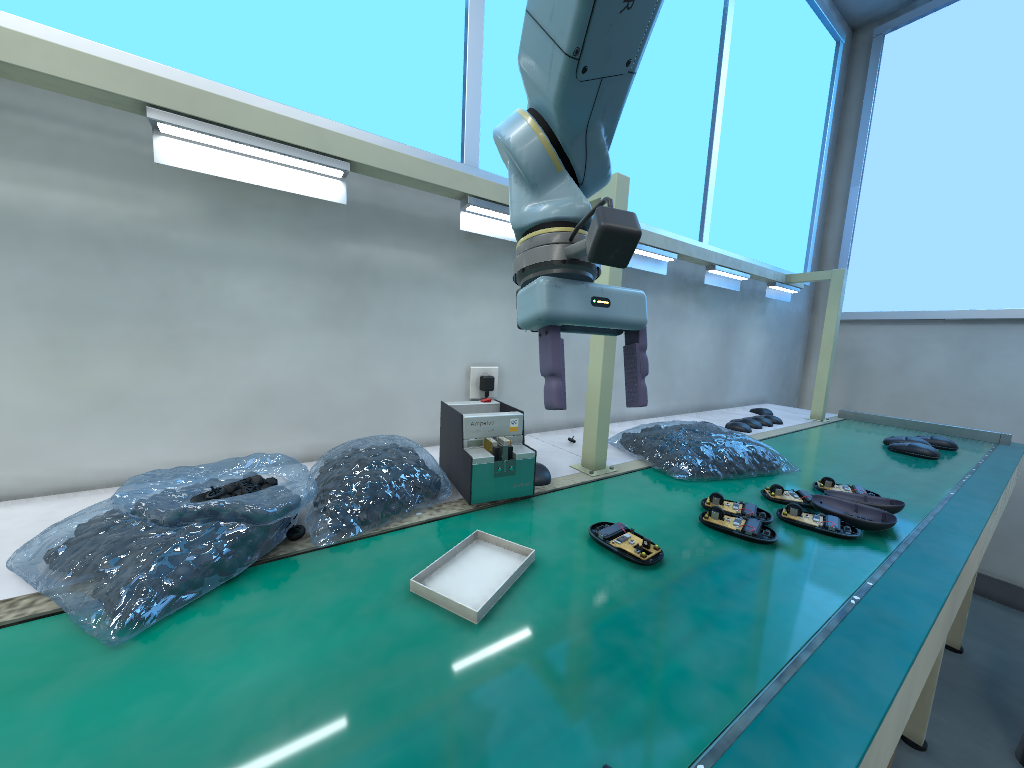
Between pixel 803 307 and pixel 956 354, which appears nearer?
pixel 956 354

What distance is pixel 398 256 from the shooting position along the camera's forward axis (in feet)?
2.730

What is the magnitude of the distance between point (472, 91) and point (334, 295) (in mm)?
558

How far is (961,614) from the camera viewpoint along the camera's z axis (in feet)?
4.311

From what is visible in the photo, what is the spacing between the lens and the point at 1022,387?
1.550 metres

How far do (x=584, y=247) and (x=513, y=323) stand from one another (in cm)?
79.7

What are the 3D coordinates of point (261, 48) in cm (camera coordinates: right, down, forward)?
(-43.4, -58.1, 64.8)

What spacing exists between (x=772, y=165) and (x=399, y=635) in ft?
7.152

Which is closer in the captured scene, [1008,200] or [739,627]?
[739,627]

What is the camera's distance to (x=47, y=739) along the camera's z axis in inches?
9.91

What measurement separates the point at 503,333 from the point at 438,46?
0.642 meters

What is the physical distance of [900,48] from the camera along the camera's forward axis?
1804mm

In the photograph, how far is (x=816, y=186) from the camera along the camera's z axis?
192.2 cm

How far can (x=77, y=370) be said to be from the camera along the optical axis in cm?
58.5

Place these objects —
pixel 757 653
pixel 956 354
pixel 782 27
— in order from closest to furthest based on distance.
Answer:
pixel 757 653
pixel 782 27
pixel 956 354

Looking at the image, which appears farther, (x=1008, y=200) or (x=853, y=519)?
(x=1008, y=200)

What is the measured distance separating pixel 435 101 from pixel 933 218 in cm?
231.3

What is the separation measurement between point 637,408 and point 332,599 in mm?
1183

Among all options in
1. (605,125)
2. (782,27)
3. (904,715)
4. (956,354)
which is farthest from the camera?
(956,354)

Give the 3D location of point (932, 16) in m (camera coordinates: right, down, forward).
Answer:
(1.931, -1.687, 1.716)

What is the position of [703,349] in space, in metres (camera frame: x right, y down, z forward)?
(0.802, -0.145, 1.566)

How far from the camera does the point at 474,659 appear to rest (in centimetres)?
33.0

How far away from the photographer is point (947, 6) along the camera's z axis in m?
1.679
